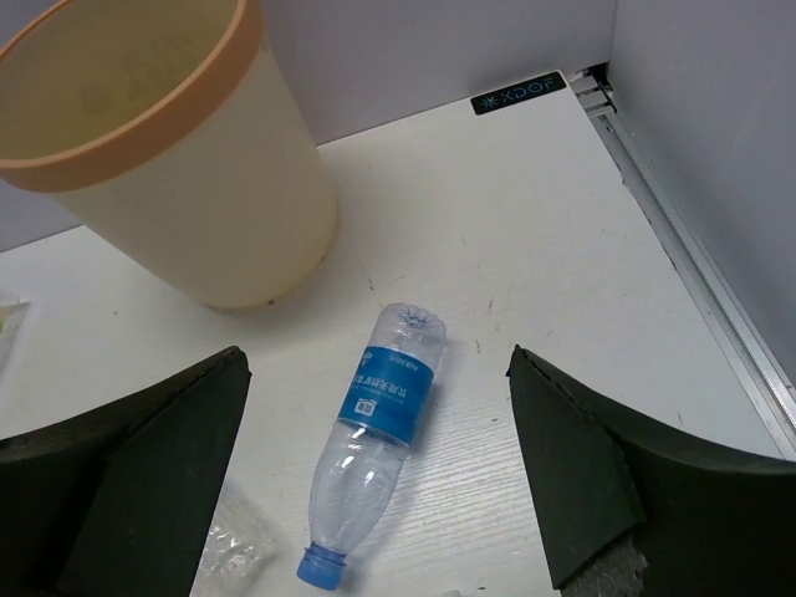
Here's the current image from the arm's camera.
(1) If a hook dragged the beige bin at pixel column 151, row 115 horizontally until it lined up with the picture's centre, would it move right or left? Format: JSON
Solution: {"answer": "right"}
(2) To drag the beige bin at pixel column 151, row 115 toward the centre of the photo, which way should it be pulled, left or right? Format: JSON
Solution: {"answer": "right"}
